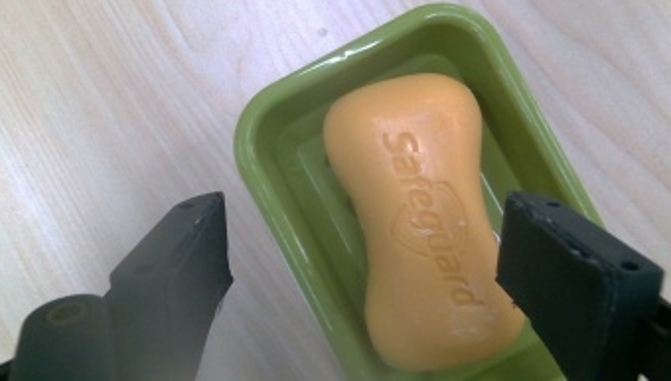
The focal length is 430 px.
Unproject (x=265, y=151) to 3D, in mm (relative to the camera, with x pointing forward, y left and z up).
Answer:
(142, 23, 13)

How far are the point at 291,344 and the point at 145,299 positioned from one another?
11.1 cm

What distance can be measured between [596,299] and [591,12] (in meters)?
0.149

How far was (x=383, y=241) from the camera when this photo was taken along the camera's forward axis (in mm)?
131

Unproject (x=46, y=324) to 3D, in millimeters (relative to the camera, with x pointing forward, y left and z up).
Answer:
(61, 42, -20)

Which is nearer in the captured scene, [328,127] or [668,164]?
[328,127]

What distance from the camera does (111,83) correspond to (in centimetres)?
17.2

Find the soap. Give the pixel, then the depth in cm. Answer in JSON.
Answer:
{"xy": [417, 218], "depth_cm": 12.8}

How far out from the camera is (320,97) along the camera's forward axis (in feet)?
0.476

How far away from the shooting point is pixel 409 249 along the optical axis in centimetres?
12.8

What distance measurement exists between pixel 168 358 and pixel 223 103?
4.80 inches

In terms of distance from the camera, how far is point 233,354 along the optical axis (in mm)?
168

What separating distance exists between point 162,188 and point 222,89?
1.82 inches

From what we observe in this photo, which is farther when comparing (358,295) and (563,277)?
(358,295)

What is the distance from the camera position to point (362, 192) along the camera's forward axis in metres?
0.133

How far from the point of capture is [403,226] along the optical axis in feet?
0.422

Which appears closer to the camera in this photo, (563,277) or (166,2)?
(563,277)

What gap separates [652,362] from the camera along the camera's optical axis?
0.214 ft
